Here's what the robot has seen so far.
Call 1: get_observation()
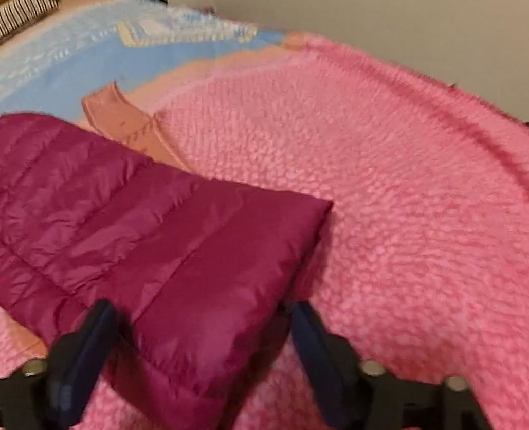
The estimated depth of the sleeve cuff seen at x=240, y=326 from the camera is 0.11 m.
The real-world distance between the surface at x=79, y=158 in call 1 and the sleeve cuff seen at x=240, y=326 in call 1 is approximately 0.17 m.
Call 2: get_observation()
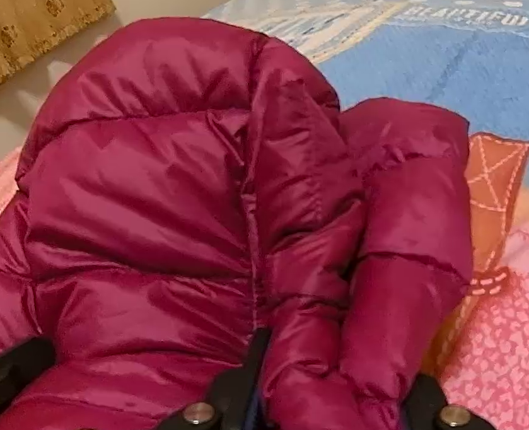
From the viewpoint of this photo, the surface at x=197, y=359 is 0.10 m away.
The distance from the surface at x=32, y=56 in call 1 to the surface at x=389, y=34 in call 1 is 1.05 m.
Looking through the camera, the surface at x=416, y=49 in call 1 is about 0.83 m away.
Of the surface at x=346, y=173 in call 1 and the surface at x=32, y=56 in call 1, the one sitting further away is the surface at x=32, y=56 in call 1.
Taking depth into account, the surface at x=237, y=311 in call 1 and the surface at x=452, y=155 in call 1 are 0.20 m apart.
